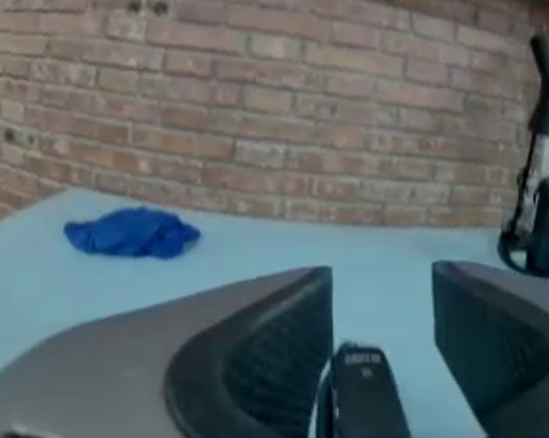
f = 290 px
**Question:** Checking: how far is the point at 152,224 from my camera right now, in m?
**Answer:** About 0.506 meters

**Question:** distance the point at 305,249 and the point at 152,224
I need it in m.
**Answer:** About 0.277 meters

**Question:** Could you tell me how far apart the point at 469,167 and the point at 240,25 really are, in m?
**Answer:** About 0.660 meters

**Question:** How far does the camera sit from the point at 513,14, in m?
**Answer:** About 0.436 meters

**Question:** What distance separates the point at 240,25 from the camera, in m?
**Answer:** About 0.554 meters

**Question:** Along the viewing direction, how far away is the point at 272,64, in m?
**Answer:** About 0.578 meters

